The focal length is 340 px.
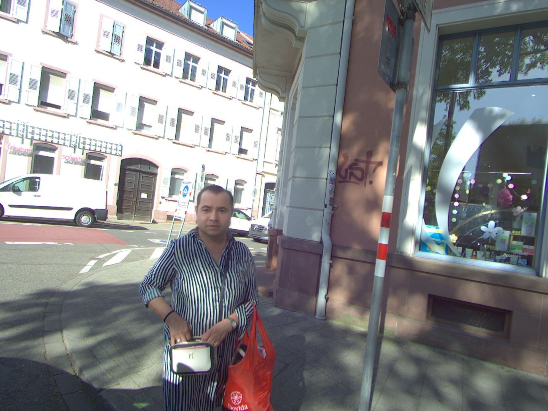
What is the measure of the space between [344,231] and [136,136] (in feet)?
60.4

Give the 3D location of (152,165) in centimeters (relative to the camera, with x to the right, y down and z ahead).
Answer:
(-747, -234, 2076)

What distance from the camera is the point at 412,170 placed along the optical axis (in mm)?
4028

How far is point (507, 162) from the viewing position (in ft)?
35.7

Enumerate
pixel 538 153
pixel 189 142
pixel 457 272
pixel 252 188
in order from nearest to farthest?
pixel 457 272
pixel 538 153
pixel 189 142
pixel 252 188

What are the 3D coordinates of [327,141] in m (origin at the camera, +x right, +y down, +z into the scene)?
(0.70, -0.80, 4.48)

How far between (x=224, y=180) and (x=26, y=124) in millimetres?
11329

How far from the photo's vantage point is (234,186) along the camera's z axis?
78.9ft

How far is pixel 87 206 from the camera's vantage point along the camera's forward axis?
1368 cm

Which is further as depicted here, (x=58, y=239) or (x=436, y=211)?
(x=58, y=239)

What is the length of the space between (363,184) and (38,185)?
13163mm

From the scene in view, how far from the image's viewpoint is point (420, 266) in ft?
12.6

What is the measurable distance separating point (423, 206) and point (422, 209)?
0.29ft

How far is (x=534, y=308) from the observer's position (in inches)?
130

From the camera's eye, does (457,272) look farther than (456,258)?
No

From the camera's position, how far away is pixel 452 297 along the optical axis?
12.0 ft

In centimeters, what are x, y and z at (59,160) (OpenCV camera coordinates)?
(-1119, -223, 1755)

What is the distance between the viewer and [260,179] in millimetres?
25309

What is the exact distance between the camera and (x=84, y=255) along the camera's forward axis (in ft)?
26.2

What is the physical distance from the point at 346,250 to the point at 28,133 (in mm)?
18366

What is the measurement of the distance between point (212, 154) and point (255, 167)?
11.8 ft

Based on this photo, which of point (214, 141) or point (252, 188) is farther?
point (252, 188)

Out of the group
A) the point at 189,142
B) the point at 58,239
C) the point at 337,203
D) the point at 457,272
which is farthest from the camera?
the point at 189,142
